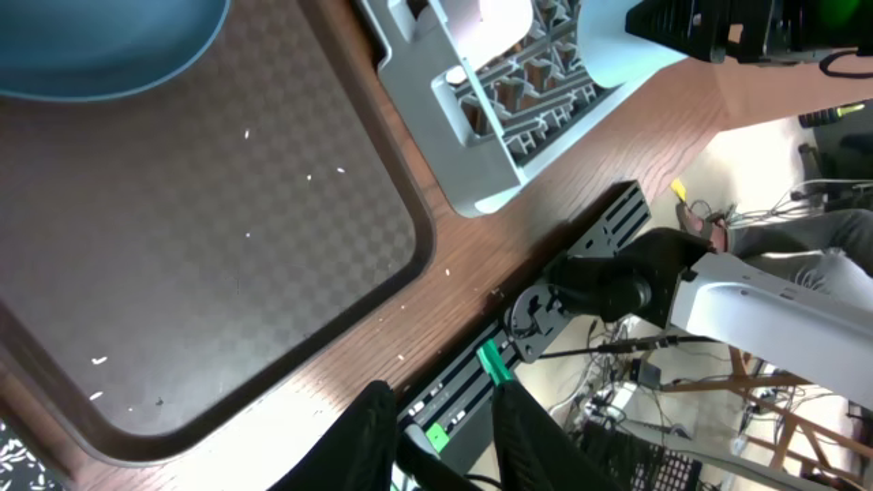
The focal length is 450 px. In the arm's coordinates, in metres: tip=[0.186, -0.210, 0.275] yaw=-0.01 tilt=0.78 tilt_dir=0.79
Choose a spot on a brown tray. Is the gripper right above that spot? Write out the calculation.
Brown tray: pixel (216, 227)
Spot straight below the gripper: (223, 311)
Gap right in the picture ≈ -0.008 m
Gap up in the picture ≈ 0.062 m
Picture right, in the arm's axes = (cos(yaw), sin(yaw)) = (cos(-0.01), sin(-0.01)) = (1.000, -0.010)
Picture up, in the arm's axes = (-sin(yaw), cos(yaw)) = (0.010, 1.000)
Move = gap right × picture right + gap up × picture up = -0.008 × (1.000, -0.010) + 0.062 × (0.010, 1.000) = (-0.007, 0.062) m
Goal = tip + move = (0.186, -0.210) + (-0.007, 0.062) = (0.179, -0.148) m
Distance to move = √((-0.007)² + 0.062²) = 0.062 m
Lined up (within 0.02 m)? 0.062 ≥ 0.02, so no
